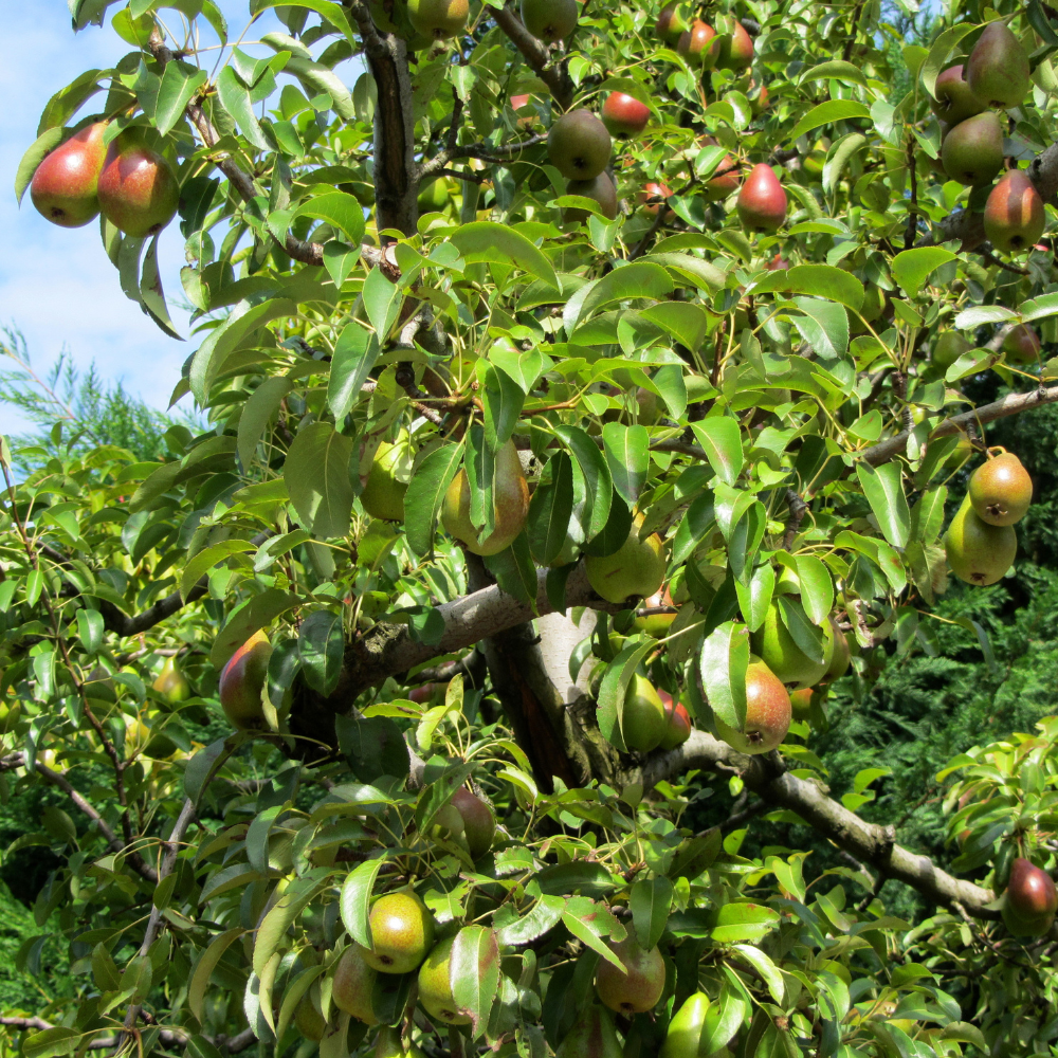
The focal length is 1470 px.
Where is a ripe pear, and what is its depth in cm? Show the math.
Location: (500, 503)
Edges: (463, 543), (521, 460)
Size in pixels = √((521 − 463)² + (543 − 460)²) = 101 px
Actual size ≈ 7.2 cm
Depth = focal length × actual size / size in pixels = 1470 × 7.2 / 101 = 104.8 cm
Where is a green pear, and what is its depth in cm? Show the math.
Location: (979, 547)
Edges: (954, 516), (1002, 576)
Size in pixels = √((1002 − 954)² + (576 − 516)²) = 77 px
Actual size ≈ 6.8 cm
Depth = focal length × actual size / size in pixels = 1470 × 6.8 / 77 = 129.8 cm
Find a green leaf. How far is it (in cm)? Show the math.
Location: (321, 479)
Edges: (314, 422), (327, 539)
Size in pixels = √((327 − 314)² + (539 − 422)²) = 118 px
Actual size ≈ 8.6 cm
Depth = focal length × actual size / size in pixels = 1470 × 8.6 / 118 = 107.1 cm
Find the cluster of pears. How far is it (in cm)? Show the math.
Location: (986, 133)
Edges: (984, 28), (1007, 252)
Size in pixels = √((1007 − 984)² + (252 − 28)²) = 225 px
Actual size ≈ 21.3 cm
Depth = focal length × actual size / size in pixels = 1470 × 21.3 / 225 = 139.2 cm
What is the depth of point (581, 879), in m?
1.194
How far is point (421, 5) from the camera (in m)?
1.277
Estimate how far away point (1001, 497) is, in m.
1.269
